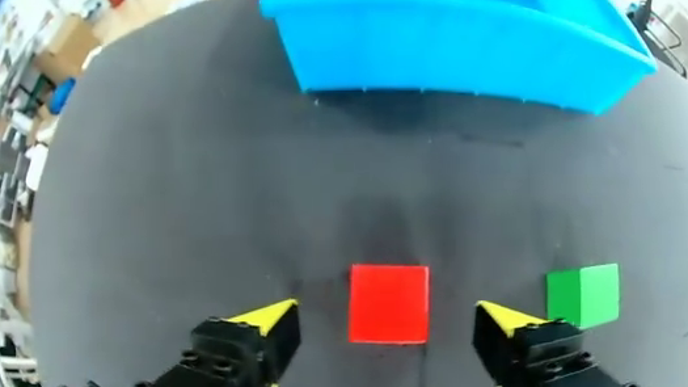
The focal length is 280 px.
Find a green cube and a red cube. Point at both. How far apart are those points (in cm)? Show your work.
Green cube: at (585, 291), depth ~ 9.9 cm
Red cube: at (388, 303), depth ~ 9.7 cm
Offset in the image plane ~ 9.1 cm
Depth offset = 9.9 - 9.7 = 0.2 cm
Total distance = sqrt(offset in the image plane**2 + depth offset**2) = sqrt(9.1**2 + 0.2**2) = 9.1 cm
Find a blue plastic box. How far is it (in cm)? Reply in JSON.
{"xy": [452, 20], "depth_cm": 10.2}
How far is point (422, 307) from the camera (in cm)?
9.7
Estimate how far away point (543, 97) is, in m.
0.153
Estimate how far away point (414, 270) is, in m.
0.100
